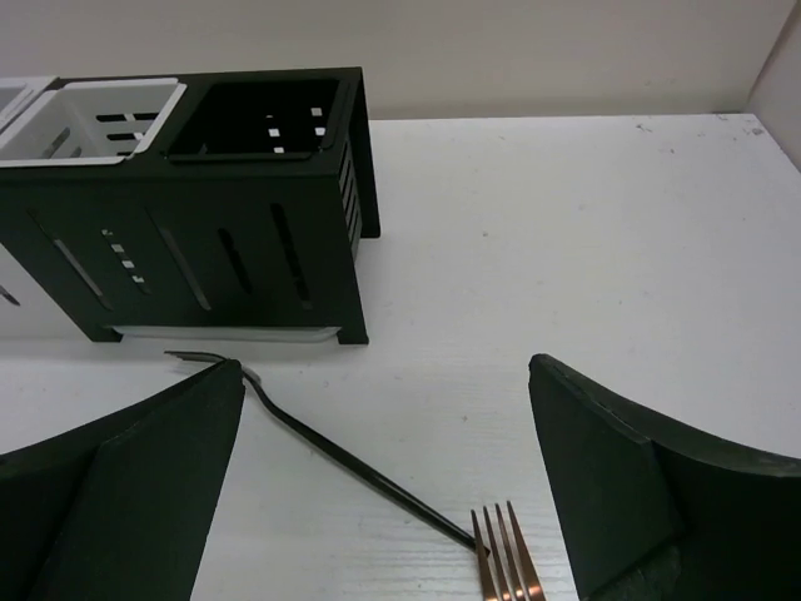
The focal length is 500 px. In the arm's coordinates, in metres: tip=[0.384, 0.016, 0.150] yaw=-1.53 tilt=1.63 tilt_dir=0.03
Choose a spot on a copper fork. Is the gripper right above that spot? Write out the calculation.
Copper fork: pixel (521, 579)
Spot straight below the gripper: (409, 525)
Error right in the picture ≈ 0.051 m
Error up in the picture ≈ -0.025 m
Picture right, in the arm's axes = (cos(yaw), sin(yaw)) = (cos(-1.53), sin(-1.53)) = (0.041, -0.999)
Picture up, in the arm's axes = (-sin(yaw), cos(yaw)) = (0.999, 0.041)
Move = error right × picture right + error up × picture up = 0.051 × (0.041, -0.999) + (-0.025) × (0.999, 0.041) = (-0.023, -0.052) m
Target = tip + move = (0.384, 0.016) + (-0.023, -0.052) = (0.361, -0.036) m
Distance to move = √((-0.023)² + (-0.052)²) = 0.057 m
Lined up (within 0.02 m)? 0.057 ≥ 0.02, so no
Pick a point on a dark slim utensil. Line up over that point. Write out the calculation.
Dark slim utensil: pixel (373, 478)
Spot straight below the gripper: (409, 525)
Error right in the picture ≈ -0.018 m
Error up in the picture ≈ 0.023 m
Picture right, in the arm's axes = (cos(yaw), sin(yaw)) = (cos(-1.53), sin(-1.53)) = (0.041, -0.999)
Picture up, in the arm's axes = (-sin(yaw), cos(yaw)) = (0.999, 0.041)
Move = error right × picture right + error up × picture up = -0.018 × (0.041, -0.999) + 0.023 × (0.999, 0.041) = (0.022, 0.019) m
Target = tip + move = (0.384, 0.016) + (0.022, 0.019) = (0.406, 0.035) m
Distance to move = √(0.022² + 0.019²) = 0.029 m
Lined up before the move (within 0.02 m)? 0.029 ≥ 0.02, so no
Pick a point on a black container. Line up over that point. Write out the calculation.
Black container: pixel (202, 199)
Spot straight below the gripper: (409, 525)
Error right in the picture ≈ -0.093 m
Error up in the picture ≈ 0.116 m
Picture right, in the arm's axes = (cos(yaw), sin(yaw)) = (cos(-1.53), sin(-1.53)) = (0.041, -0.999)
Picture up, in the arm's axes = (-sin(yaw), cos(yaw)) = (0.999, 0.041)
Move = error right × picture right + error up × picture up = -0.093 × (0.041, -0.999) + 0.116 × (0.999, 0.041) = (0.112, 0.098) m
Target = tip + move = (0.384, 0.016) + (0.112, 0.098) = (0.496, 0.114) m
Distance to move = √(0.112² + 0.098²) = 0.149 m
Lined up before the move (within 0.02 m)? 0.149 ≥ 0.02, so no
